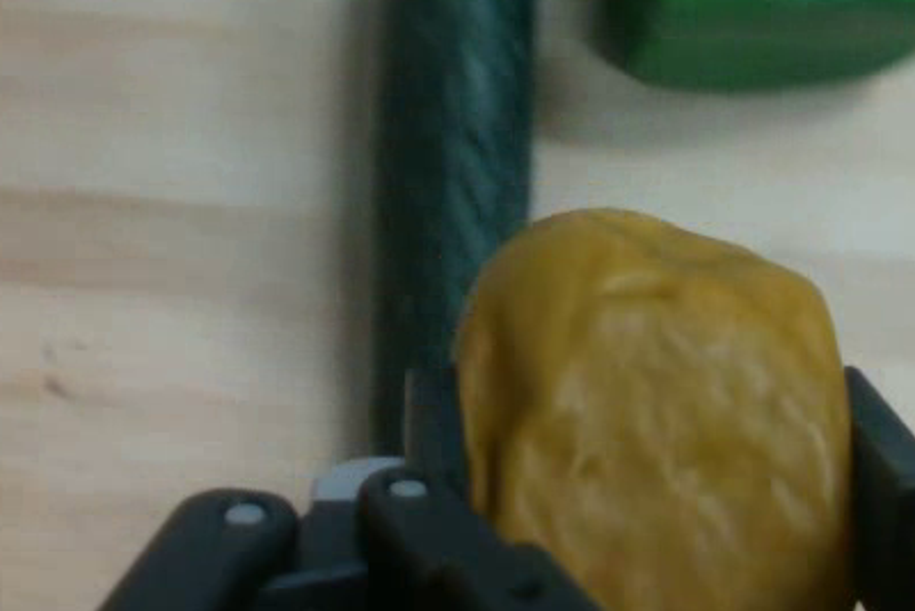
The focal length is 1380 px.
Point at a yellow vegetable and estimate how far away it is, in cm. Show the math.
Pixel: (657, 415)
Endpoints: (466, 432), (850, 427)
Size in the image = √((850 − 466)² + (432 − 427)²) = 384 px
Real size ≈ 4.2 cm
Depth = focal length × real size ÷ size in the image = 1380 × 4.2 ÷ 384 = 15.1 cm
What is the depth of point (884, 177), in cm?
33.2
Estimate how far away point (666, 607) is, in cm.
14.2
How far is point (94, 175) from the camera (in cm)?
33.7
